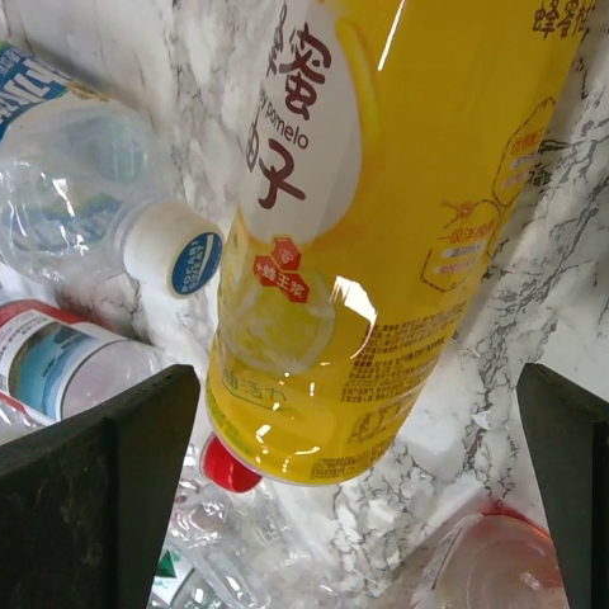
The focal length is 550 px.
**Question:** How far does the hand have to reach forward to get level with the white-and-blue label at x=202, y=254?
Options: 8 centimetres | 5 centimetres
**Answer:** 5 centimetres

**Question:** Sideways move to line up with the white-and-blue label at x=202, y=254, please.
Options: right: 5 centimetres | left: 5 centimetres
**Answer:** left: 5 centimetres

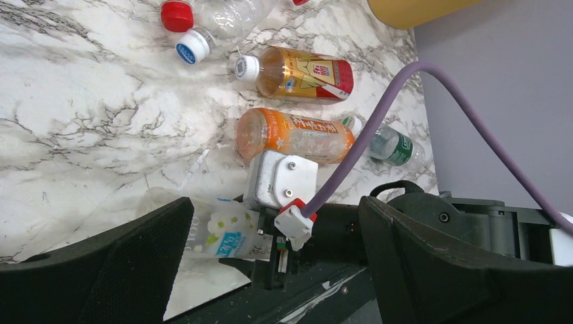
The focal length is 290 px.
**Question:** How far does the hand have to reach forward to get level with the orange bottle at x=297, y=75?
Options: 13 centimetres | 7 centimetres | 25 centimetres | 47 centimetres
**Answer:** 25 centimetres

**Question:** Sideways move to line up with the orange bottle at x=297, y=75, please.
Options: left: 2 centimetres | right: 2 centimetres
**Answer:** right: 2 centimetres

